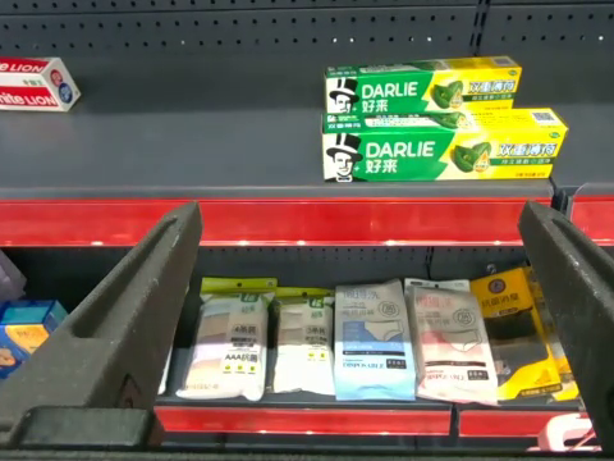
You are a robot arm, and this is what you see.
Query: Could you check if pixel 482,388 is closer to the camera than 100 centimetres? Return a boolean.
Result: True
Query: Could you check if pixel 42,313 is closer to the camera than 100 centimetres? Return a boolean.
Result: True
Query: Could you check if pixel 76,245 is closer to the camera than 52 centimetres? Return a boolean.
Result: True
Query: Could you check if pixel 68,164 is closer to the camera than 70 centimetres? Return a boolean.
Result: True
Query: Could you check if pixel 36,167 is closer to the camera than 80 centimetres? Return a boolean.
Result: True
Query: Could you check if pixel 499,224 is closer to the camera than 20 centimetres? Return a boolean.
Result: False
